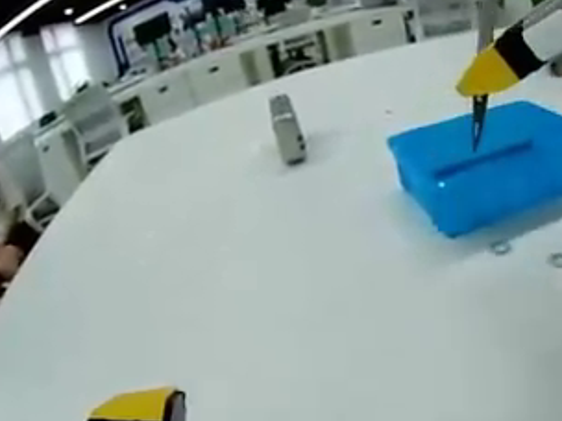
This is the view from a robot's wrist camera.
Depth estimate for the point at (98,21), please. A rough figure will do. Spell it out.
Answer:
five thousand three hundred millimetres
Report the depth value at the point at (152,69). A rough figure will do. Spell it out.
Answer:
five thousand sixty-six millimetres
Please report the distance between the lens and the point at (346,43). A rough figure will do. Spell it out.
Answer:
two thousand six hundred twenty-eight millimetres
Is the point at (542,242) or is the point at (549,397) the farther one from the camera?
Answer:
the point at (542,242)
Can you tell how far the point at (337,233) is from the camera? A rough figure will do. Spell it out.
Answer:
three hundred forty-seven millimetres
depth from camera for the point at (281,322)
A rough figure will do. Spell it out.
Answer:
two hundred seventy-nine millimetres
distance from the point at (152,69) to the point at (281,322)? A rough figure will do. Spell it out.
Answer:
five thousand five hundred twenty-seven millimetres
